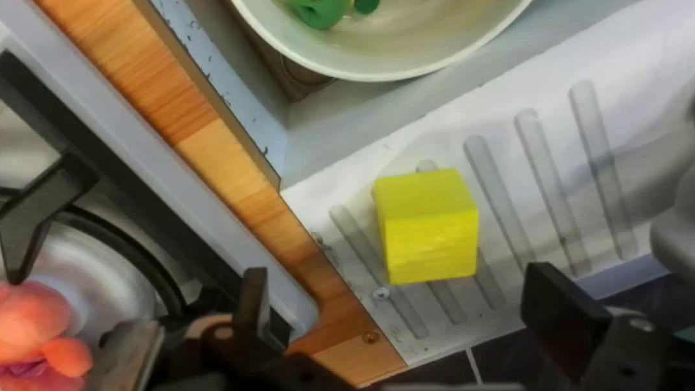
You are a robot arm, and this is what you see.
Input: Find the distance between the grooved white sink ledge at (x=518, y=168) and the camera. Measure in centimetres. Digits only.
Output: 17.0
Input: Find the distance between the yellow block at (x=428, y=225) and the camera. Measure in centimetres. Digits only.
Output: 14.9
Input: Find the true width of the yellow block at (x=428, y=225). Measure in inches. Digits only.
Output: 1.2
